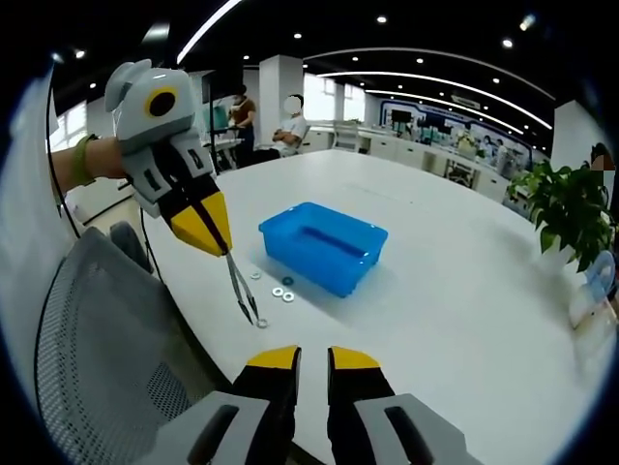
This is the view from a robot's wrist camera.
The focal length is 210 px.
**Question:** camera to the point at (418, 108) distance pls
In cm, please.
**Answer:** ~480.3 centimetres

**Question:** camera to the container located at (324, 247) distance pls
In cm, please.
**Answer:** ~34.6 centimetres

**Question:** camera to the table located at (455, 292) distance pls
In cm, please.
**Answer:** ~26.6 centimetres

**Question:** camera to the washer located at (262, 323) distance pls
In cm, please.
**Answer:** ~22.9 centimetres

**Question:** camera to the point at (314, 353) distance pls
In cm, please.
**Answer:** ~20.0 centimetres

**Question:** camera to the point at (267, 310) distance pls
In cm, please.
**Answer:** ~24.5 centimetres

